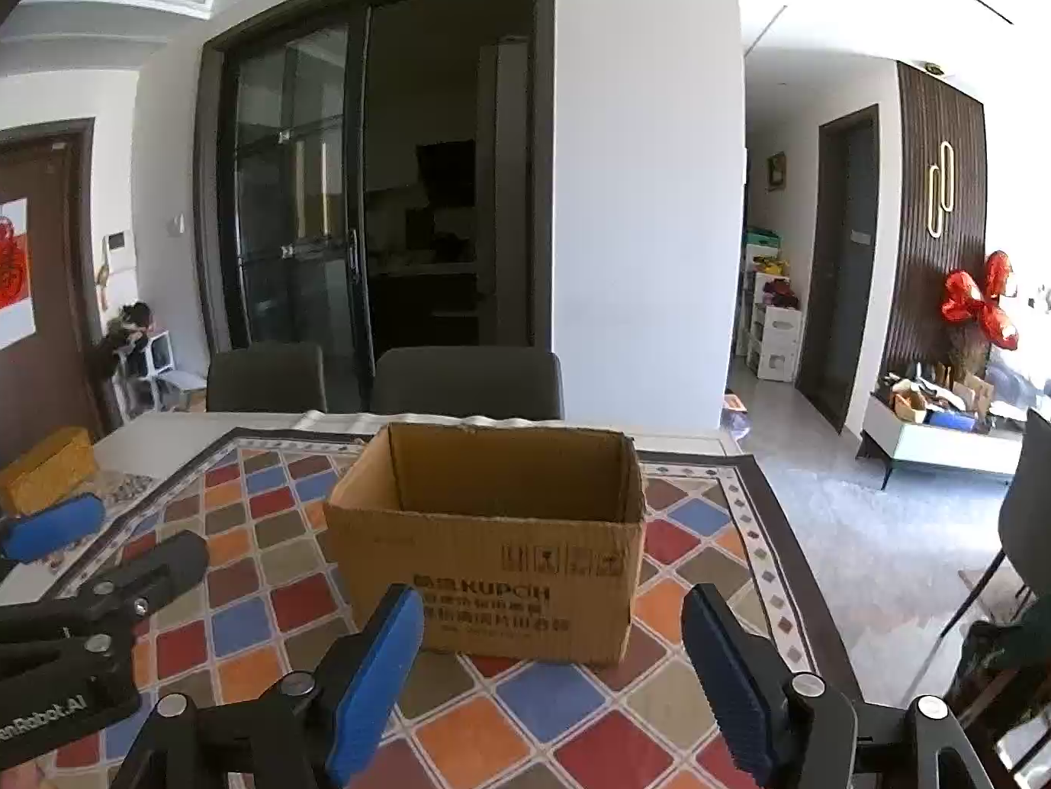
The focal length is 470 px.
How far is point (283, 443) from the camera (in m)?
0.740
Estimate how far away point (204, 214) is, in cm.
138.3
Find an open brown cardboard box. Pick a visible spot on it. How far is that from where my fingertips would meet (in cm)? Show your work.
Where the fingertips would meet: at (556, 591), depth ≈ 12.9 cm
Open brown cardboard box: at (493, 540), depth ≈ 30.5 cm
Ahead = object depth - fingertip depth = 30.5 - 12.9 = 17.6 cm
Right of the fingertips ≈ -4.0 cm
Down from the fingertips ≈ 1.5 cm
Total distance = √(ahead² + right² + down²) = √(17.6² + (-4.0)² + 1.5²) = 18.1 cm
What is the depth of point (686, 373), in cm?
150.8
